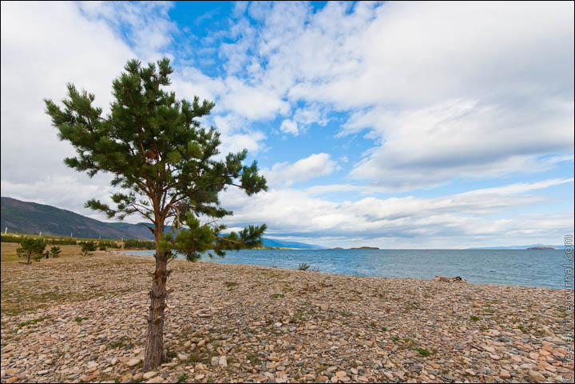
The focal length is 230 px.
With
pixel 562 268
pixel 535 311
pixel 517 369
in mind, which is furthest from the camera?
pixel 562 268

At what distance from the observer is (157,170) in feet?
20.6

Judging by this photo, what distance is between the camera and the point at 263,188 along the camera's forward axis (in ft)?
23.8

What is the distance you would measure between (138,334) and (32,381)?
274cm

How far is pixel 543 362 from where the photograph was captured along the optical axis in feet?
21.1

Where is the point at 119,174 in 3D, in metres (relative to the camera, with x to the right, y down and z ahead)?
(-4.82, -0.51, 6.61)

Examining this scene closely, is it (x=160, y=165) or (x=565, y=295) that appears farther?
(x=565, y=295)

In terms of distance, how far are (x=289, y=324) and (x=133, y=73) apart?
982cm

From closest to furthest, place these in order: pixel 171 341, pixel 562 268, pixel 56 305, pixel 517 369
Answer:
pixel 517 369 < pixel 171 341 < pixel 56 305 < pixel 562 268

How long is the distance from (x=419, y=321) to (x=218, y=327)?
8000 millimetres

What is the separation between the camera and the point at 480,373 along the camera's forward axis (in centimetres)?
590

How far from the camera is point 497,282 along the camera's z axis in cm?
2561

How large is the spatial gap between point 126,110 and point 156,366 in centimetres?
685

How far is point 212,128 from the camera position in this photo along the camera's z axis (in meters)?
7.79

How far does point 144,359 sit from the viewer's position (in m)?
6.24

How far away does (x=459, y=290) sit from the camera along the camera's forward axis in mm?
14086

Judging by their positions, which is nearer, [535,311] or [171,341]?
[171,341]

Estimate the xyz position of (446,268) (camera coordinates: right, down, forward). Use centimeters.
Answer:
(2991, 1439, 4353)

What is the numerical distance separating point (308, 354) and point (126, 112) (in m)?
8.41

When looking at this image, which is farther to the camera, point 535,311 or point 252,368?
point 535,311

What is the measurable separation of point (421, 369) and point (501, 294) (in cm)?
1124

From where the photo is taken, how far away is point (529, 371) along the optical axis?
232 inches

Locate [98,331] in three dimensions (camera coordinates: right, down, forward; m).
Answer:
(-7.25, 5.35, 8.85)
